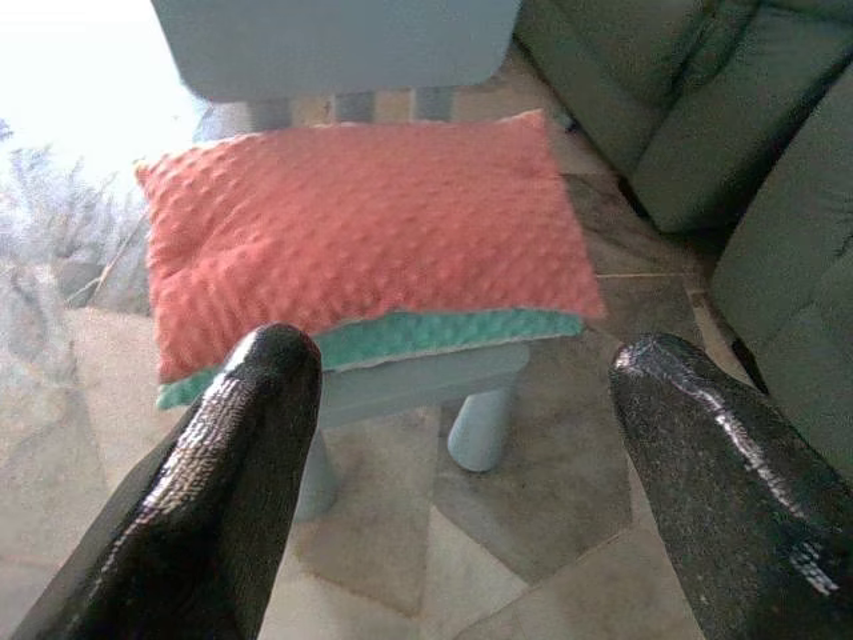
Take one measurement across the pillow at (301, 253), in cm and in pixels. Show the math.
True size ~ 39.8 cm
Opposite edges: (150, 281), (571, 205)
Size in pixels = sqrt((571 - 150)**2 + (281 - 205)**2) = 428 px
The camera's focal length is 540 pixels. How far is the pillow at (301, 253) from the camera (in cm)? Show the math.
Depth = focal length * true size / size in pixels = 540 * 39.8 / 428 = 50.2 cm
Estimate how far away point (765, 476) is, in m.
0.062
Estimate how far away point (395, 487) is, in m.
0.797
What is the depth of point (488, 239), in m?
0.485
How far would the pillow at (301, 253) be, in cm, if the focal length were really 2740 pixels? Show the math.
Depth = focal length * true size / size in pixels = 2740 * 39.8 / 428 = 254.8 cm
